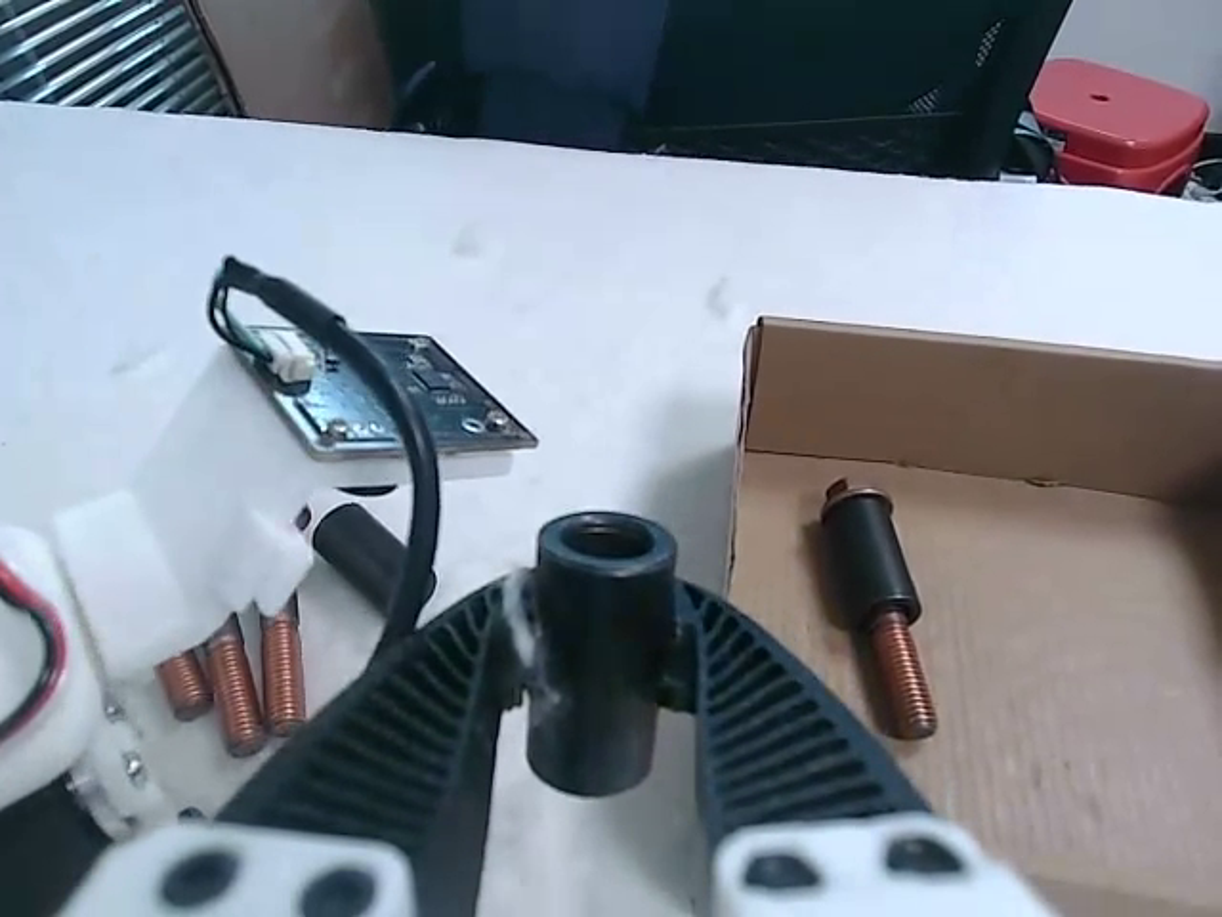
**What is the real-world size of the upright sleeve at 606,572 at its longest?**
4.2cm

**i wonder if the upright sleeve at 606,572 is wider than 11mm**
yes

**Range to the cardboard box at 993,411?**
30.3cm

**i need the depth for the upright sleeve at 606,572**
11.2cm

